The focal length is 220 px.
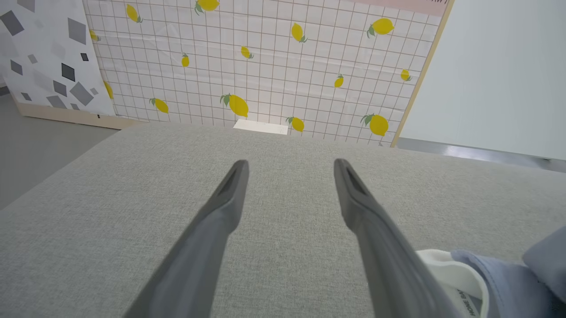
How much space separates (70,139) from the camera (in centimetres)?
92.8

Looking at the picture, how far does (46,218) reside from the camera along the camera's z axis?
20.7cm

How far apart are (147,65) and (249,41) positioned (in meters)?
0.421

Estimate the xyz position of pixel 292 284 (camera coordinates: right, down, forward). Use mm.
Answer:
(9, 110, 174)

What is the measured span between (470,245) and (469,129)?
109.9cm

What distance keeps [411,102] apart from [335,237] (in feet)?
2.628

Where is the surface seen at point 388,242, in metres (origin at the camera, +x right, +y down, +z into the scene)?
(0.030, 0.026, 0.060)

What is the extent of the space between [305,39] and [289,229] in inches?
27.59

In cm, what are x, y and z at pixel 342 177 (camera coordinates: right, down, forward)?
(2.4, 1.1, 8.7)

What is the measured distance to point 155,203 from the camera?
0.765 ft

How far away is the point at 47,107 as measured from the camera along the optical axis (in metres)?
0.978

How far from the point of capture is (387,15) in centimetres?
68.1

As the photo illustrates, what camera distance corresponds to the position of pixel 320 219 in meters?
0.230

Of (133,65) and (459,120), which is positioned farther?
(459,120)

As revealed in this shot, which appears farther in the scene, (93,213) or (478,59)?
(478,59)

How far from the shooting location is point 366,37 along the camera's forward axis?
0.719 meters

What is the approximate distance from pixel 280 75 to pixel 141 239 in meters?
0.724

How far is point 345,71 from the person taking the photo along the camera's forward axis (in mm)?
781

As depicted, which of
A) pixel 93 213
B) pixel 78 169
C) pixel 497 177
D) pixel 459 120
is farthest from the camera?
pixel 459 120

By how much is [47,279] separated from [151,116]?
3.011 feet

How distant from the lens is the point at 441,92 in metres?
0.944

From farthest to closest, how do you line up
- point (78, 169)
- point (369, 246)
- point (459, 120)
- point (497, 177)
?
point (459, 120)
point (497, 177)
point (78, 169)
point (369, 246)

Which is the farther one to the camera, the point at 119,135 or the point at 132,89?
the point at 132,89
